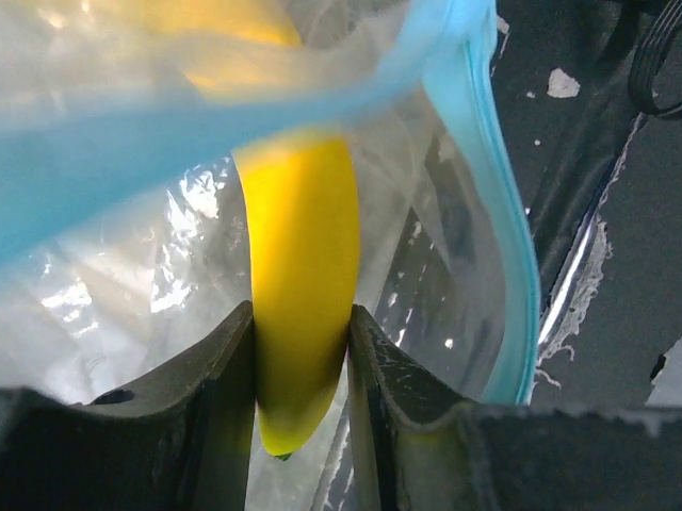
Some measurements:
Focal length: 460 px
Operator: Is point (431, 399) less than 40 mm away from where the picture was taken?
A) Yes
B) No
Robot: B)
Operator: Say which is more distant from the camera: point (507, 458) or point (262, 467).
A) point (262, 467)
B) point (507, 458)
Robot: A)
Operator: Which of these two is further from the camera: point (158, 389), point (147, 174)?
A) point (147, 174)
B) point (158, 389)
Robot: A)
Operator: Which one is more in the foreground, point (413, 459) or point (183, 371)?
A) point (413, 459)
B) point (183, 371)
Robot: A)
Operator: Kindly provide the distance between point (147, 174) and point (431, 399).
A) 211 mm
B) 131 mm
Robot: B)
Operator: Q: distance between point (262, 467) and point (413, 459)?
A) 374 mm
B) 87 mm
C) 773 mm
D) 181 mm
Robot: D)
